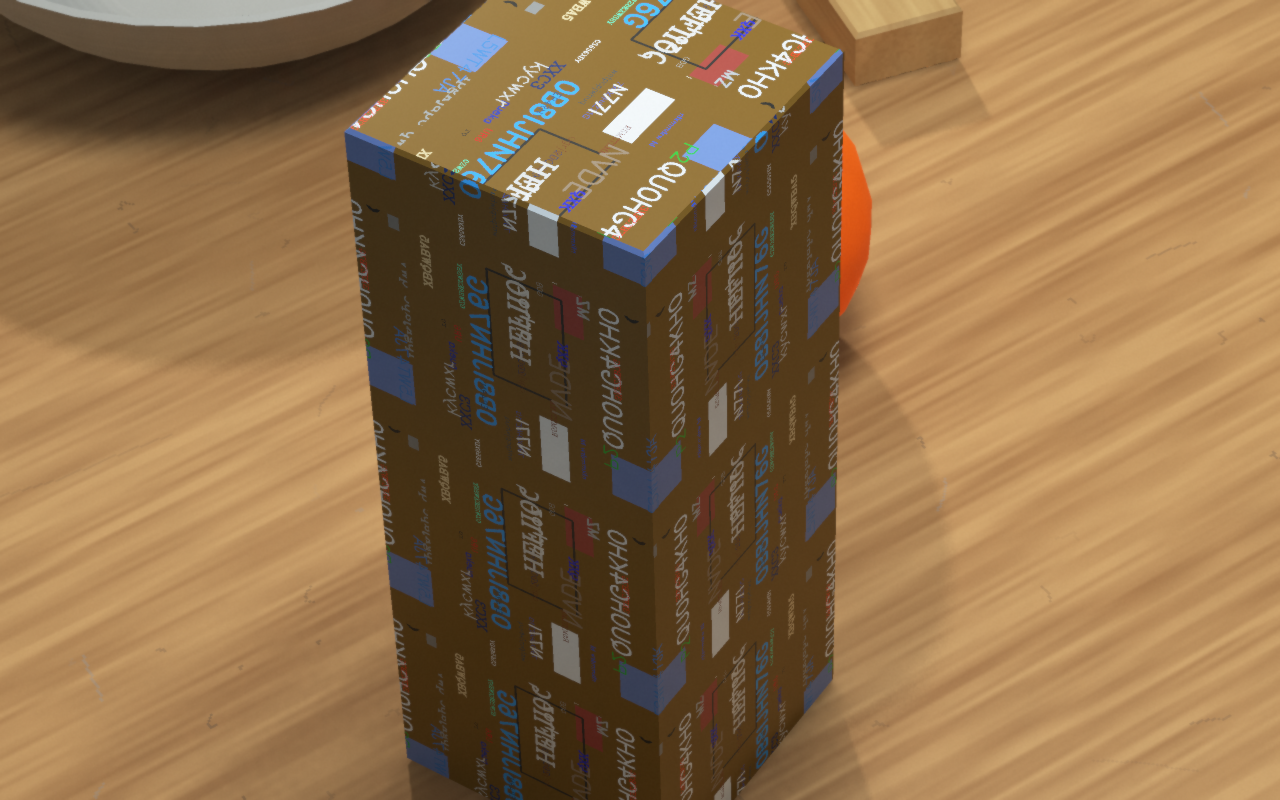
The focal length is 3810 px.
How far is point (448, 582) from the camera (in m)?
0.797
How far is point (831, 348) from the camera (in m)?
0.788
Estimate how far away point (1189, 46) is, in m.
1.024
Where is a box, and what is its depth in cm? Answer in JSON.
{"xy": [606, 391], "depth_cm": 72.6}
